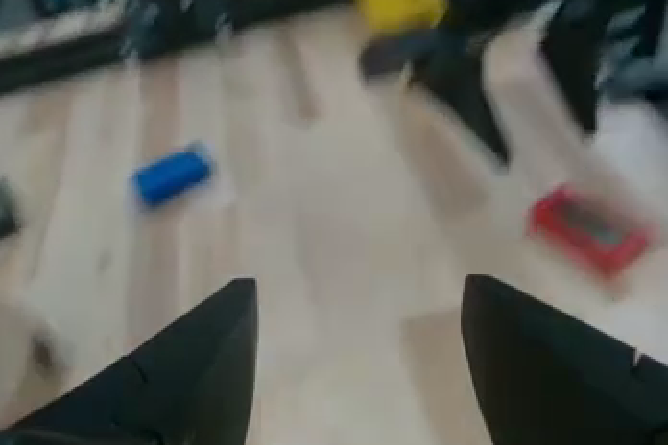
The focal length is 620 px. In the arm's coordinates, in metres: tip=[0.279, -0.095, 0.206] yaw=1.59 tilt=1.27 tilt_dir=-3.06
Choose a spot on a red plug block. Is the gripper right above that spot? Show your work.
Red plug block: pixel (596, 234)
Where the gripper would land: below the picture
Error right in the picture ≈ 0.127 m
Error up in the picture ≈ 0.210 m
Picture right, in the arm's axes = (cos(yaw), sin(yaw)) = (cos(1.59), sin(1.59)) = (-0.019, 1.000)
Picture up, in the arm's axes = (-sin(yaw), cos(yaw)) = (-1.000, -0.019)
Move = error right × picture right + error up × picture up = 0.127 × (-0.019, 1.000) + 0.210 × (-1.000, -0.019) = (-0.212, 0.123) m
Target = tip + move = (0.279, -0.095) + (-0.212, 0.123) = (0.067, 0.028) m
Distance to move = √((-0.212)² + 0.123²) = 0.245 m
Lined up (within 0.02 m)? 0.245 ≥ 0.02, so no
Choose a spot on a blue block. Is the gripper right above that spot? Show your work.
Blue block: pixel (181, 171)
Where the gripper would land: below the picture
Error right in the picture ≈ -0.154 m
Error up in the picture ≈ 0.337 m
Picture right, in the arm's axes = (cos(yaw), sin(yaw)) = (cos(1.59), sin(1.59)) = (-0.019, 1.000)
Picture up, in the arm's axes = (-sin(yaw), cos(yaw)) = (-1.000, -0.019)
Move = error right × picture right + error up × picture up = -0.154 × (-0.019, 1.000) + 0.337 × (-1.000, -0.019) = (-0.334, -0.160) m
Target = tip + move = (0.279, -0.095) + (-0.334, -0.160) = (-0.055, -0.255) m
Distance to move = √((-0.334)² + (-0.160)²) = 0.370 m
Lined up (within 0.02 m)? 0.370 ≥ 0.02, so no
